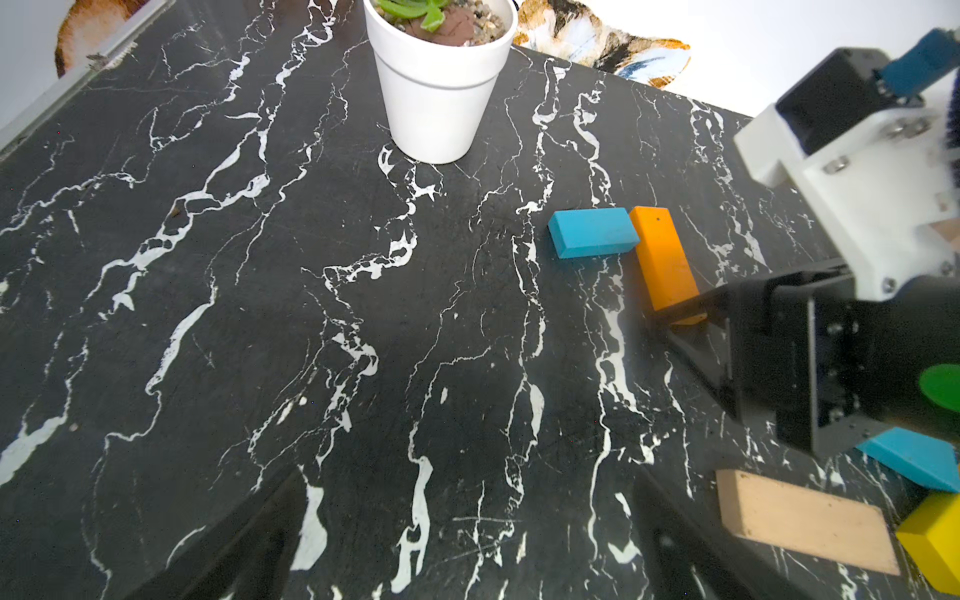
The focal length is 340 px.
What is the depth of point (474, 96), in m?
0.213
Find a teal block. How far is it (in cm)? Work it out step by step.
Position in the image: (595, 232)
Opposite edges: (551, 235), (634, 228)
Size in pixels = √((634 − 551)² + (235 − 228)²) = 83 px
Physical size ≈ 6.3 cm
Depth = focal length × physical size / size in pixels = 340 × 6.3 / 83 = 25.8 cm
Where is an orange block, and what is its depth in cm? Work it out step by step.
Position in the image: (665, 265)
Opposite edges: (639, 261), (681, 246)
Size in pixels = √((681 − 639)² + (261 − 246)²) = 45 px
Physical size ≈ 3.2 cm
Depth = focal length × physical size / size in pixels = 340 × 3.2 / 45 = 24.2 cm
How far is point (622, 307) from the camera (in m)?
0.234
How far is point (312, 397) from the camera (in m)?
0.177
